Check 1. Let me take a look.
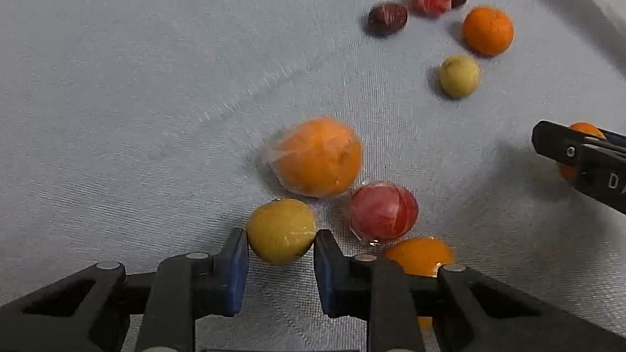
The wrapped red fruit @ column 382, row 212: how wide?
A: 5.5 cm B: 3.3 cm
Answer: B
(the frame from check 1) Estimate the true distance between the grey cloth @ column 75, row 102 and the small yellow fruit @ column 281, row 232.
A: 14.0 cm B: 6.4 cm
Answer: A
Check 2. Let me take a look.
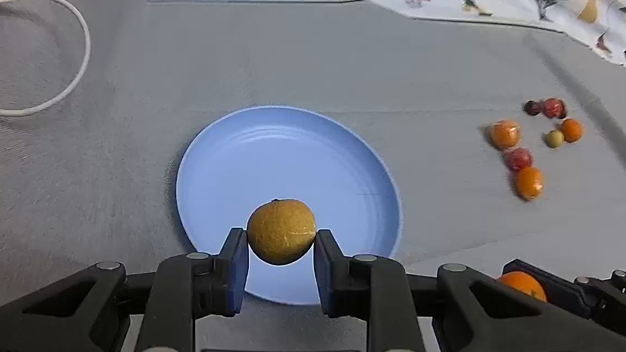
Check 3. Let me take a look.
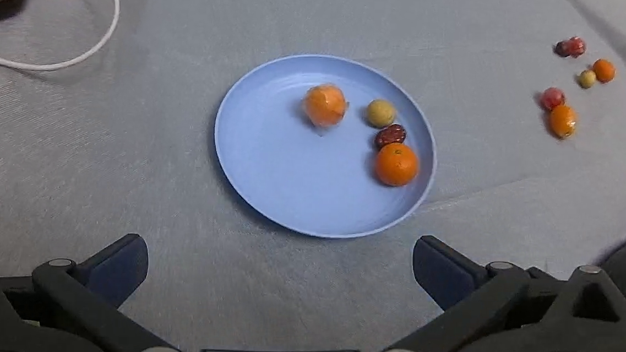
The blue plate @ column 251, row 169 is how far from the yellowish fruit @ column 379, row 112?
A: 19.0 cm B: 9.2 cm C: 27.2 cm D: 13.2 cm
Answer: D
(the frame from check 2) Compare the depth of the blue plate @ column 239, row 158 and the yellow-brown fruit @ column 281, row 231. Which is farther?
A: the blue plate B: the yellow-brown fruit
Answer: A
